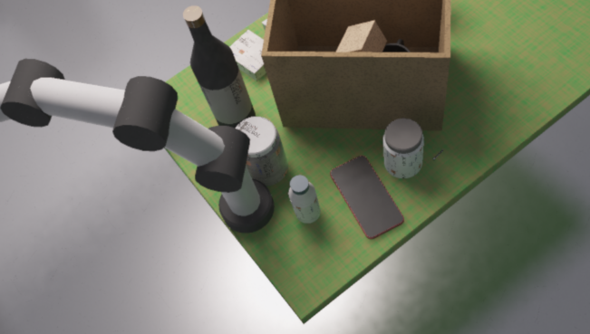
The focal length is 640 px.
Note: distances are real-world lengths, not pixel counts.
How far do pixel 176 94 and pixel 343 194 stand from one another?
37.1 centimetres

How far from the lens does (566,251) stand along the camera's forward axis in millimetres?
1933

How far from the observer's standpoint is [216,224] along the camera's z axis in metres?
2.149

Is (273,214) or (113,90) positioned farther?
(273,214)

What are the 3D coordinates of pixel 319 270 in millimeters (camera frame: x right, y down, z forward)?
(42, 176, 1093)

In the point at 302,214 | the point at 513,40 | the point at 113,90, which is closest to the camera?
the point at 113,90

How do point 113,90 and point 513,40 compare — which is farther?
point 513,40

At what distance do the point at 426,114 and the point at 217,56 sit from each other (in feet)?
1.241

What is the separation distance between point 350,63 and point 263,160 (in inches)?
8.61

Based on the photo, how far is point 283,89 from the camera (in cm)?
112.5

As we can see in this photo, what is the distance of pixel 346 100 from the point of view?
1134 mm

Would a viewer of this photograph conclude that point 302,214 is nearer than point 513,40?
Yes

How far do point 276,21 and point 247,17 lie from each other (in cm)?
148.5

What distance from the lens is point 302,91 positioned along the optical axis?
1125 millimetres

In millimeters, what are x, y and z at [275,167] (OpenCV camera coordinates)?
(-33, 2, 1135)

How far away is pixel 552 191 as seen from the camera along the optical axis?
2031 mm

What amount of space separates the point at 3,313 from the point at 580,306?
180.3cm

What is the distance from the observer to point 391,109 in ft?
3.748

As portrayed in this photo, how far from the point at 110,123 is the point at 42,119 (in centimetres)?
15.3

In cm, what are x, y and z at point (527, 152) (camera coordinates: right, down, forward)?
(76.8, -4.8, 210.8)

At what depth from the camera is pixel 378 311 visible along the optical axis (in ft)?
6.339

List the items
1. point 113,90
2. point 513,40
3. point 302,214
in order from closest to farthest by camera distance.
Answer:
point 113,90
point 302,214
point 513,40

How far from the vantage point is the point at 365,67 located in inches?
41.00
